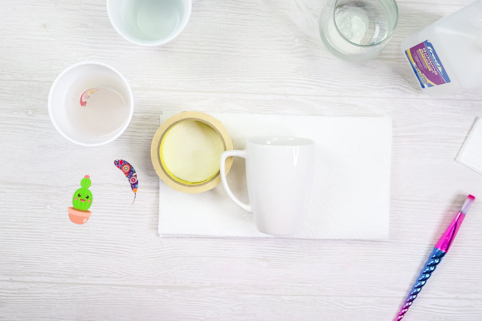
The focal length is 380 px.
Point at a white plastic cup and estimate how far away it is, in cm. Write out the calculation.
Pixel: (97, 106)
Opposite edges: (50, 92), (131, 115)
Apparent span = sqrt((131 - 50)^2 + (115 - 92)^2) = 84 px
Actual span ≈ 9.1 cm
Distance from the camera = focal length * actual span / apparent span = 380 * 9.1 / 84 = 41.2 cm
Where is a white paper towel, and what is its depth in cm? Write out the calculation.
Pixel: (332, 187)
Opposite edges: (160, 204), (390, 164)
Apparent span = sqrt((390 - 160)^2 + (204 - 164)^2) = 233 px
Actual span ≈ 29.4 cm
Distance from the camera = focal length * actual span / apparent span = 380 * 29.4 / 233 = 47.9 cm
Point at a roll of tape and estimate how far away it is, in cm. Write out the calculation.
Pixel: (161, 155)
Opposite edges: (178, 190), (196, 111)
Apparent span = sqrt((196 - 178)^2 + (190 - 111)^2) = 81 px
Actual span ≈ 9.3 cm
Distance from the camera = focal length * actual span / apparent span = 380 * 9.3 / 81 = 43.6 cm
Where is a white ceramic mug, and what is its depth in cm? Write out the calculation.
Pixel: (275, 181)
Opposite edges: (274, 137), (276, 234)
Apparent span = sqrt((276 - 274)^2 + (234 - 137)^2) = 97 px
Actual span ≈ 10.3 cm
Distance from the camera = focal length * actual span / apparent span = 380 * 10.3 / 97 = 40.4 cm
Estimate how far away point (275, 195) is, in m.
0.40
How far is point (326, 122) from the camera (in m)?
0.48
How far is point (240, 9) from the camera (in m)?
0.48
